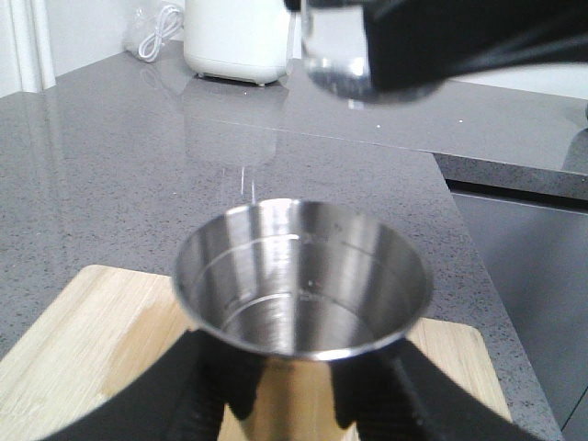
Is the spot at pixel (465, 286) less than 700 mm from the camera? yes
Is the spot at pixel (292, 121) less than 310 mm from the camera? no
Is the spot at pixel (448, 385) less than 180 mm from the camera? yes
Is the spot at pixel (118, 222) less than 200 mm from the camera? no
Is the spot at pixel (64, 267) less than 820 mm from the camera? yes
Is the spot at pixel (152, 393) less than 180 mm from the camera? yes
